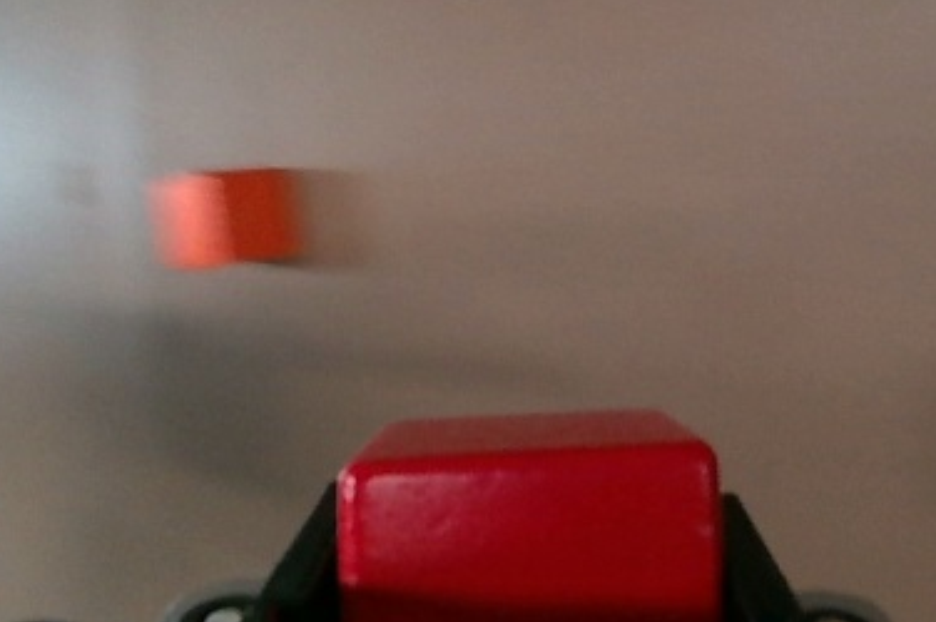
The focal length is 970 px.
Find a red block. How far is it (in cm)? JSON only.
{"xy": [533, 558], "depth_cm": 12.4}
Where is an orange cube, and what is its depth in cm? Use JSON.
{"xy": [217, 220], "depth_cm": 56.1}
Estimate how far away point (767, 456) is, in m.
0.38
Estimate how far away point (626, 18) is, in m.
0.41
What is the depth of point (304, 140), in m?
0.57
